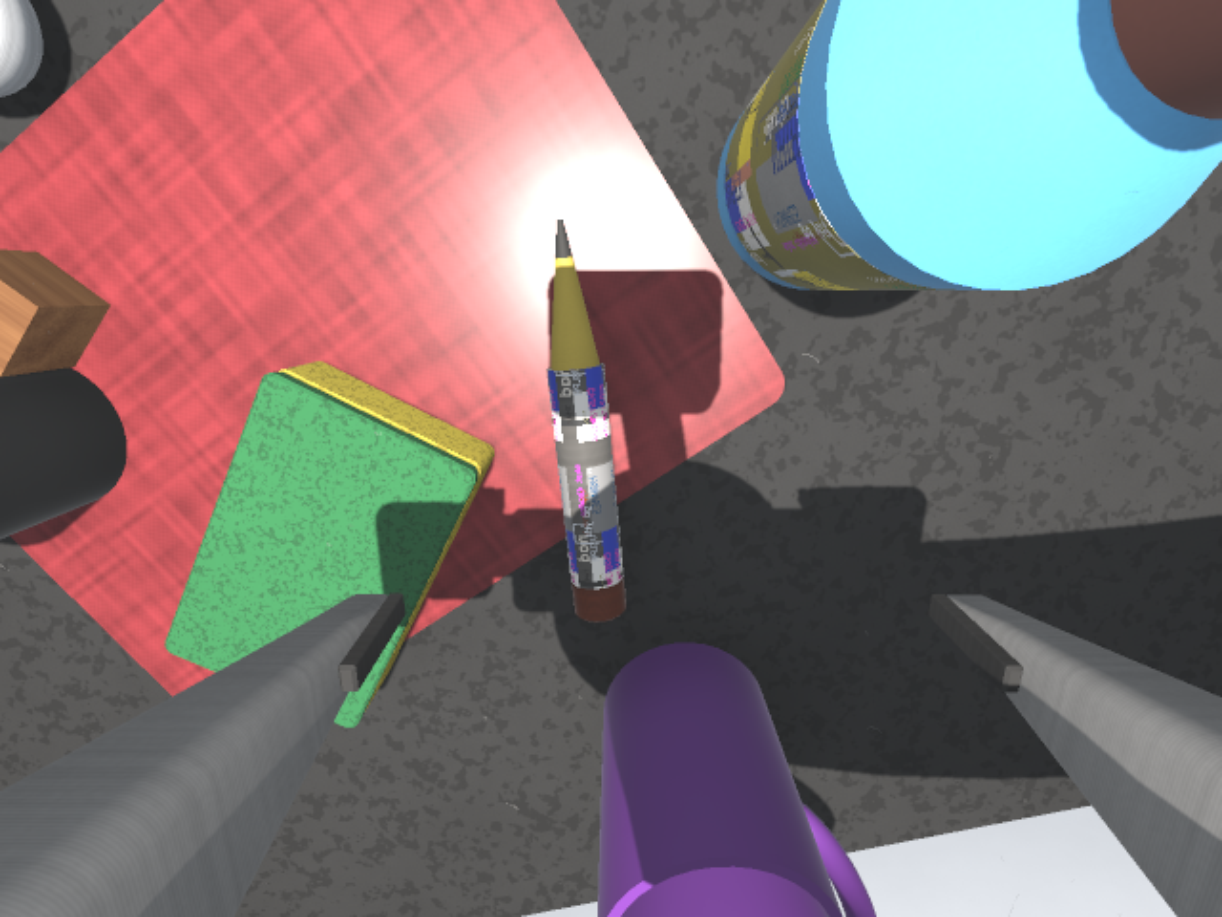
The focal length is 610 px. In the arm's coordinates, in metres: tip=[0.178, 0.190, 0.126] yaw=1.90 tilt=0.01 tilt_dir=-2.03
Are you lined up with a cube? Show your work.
Cube: at (42, 314)
Spot straight below the gripper: (640, 442)
Error right in the image ≈ -0.180 m
Error up in the image ≈ 0.045 m
Image right, in the arm's axes = (cos(yaw), sin(yaw)) = (cos(1.90), sin(1.90)) = (-0.323, 0.946)
Image up, in the arm's axes = (-sin(yaw), cos(yaw)) = (-0.946, -0.323)
Move = error right × image right + error up × image up = -0.180 × (-0.323, 0.946) + 0.045 × (-0.946, -0.323) = (0.016, -0.185) m
Goal = tip + move = (0.178, 0.190) + (0.016, -0.185) = (0.194, 0.005) m
Length of the move = √(0.016² + (-0.185)²) = 0.186 m
Lined up (within 0.02 m)? 0.186 ≥ 0.02, so no
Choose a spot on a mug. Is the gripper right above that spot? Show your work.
Mug: at (707, 801)
Spot straight below the gripper: (640, 442)
Error right in the image ≈ 0.017 m
Error up in the image ≈ -0.081 m
Image right, in the arm's axes = (cos(yaw), sin(yaw)) = (cos(1.90), sin(1.90)) = (-0.323, 0.946)
Image up, in the arm's axes = (-sin(yaw), cos(yaw)) = (-0.946, -0.323)
Move = error right × image right + error up × image up = 0.017 × (-0.323, 0.946) + (-0.081) × (-0.946, -0.323) = (0.071, 0.042) m
Goal = tip + move = (0.178, 0.190) + (0.071, 0.042) = (0.249, 0.232) m
Length of the move = √(0.071² + 0.042²) = 0.082 m
Lined up (within 0.02 m)? 0.082 ≥ 0.02, so no
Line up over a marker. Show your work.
Marker: at (583, 449)
Spot straight below the gripper: (640, 442)
Error right in the image ≈ -0.019 m
Error up in the image ≈ 0.002 m
Image right, in the arm's axes = (cos(yaw), sin(yaw)) = (cos(1.90), sin(1.90)) = (-0.323, 0.946)
Image up, in the arm's axes = (-sin(yaw), cos(yaw)) = (-0.946, -0.323)
Move = error right × image right + error up × image up = -0.019 × (-0.323, 0.946) + 0.002 × (-0.946, -0.323) = (0.004, -0.019) m
Goal = tip + move = (0.178, 0.190) + (0.004, -0.019) = (0.182, 0.171) m
Length of the move = √(0.004² + (-0.019)²) = 0.019 m
Lined up before moving (within 0.02 m)? 0.019 < 0.02, so yes
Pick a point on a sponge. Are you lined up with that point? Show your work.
Sponge: at (325, 518)
Spot straight below the gripper: (640, 442)
Error right in the image ≈ -0.098 m
Error up in the image ≈ -0.016 m
Image right, in the arm's axes = (cos(yaw), sin(yaw)) = (cos(1.90), sin(1.90)) = (-0.323, 0.946)
Image up, in the arm's axes = (-sin(yaw), cos(yaw)) = (-0.946, -0.323)
Move = error right × image right + error up × image up = -0.098 × (-0.323, 0.946) + (-0.016) × (-0.946, -0.323) = (0.047, -0.088) m
Goal = tip + move = (0.178, 0.190) + (0.047, -0.088) = (0.225, 0.102) m
Length of the move = √(0.047² + (-0.088)²) = 0.100 m
Lined up (within 0.02 m)? 0.100 ≥ 0.02, so no
